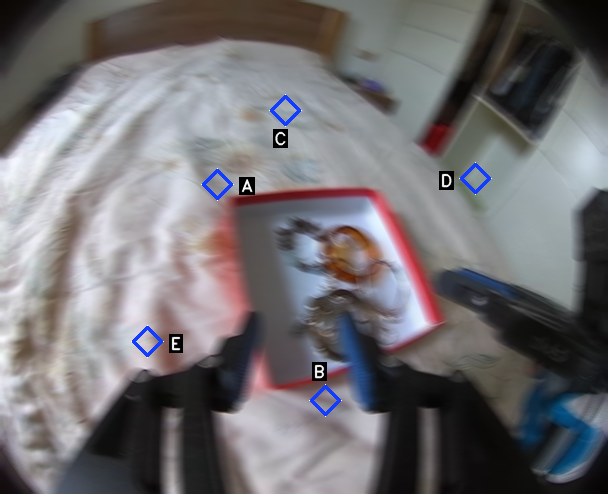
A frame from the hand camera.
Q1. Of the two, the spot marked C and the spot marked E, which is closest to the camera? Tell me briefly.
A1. That would be the spot marked E.

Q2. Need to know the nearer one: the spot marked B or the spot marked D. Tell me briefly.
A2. the spot marked B

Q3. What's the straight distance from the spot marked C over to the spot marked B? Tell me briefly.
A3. About 23.6 inches.

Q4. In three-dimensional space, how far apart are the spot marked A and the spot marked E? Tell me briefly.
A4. It's about 8.9 inches.

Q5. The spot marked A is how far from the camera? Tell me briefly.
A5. 12.1 inches from the camera.

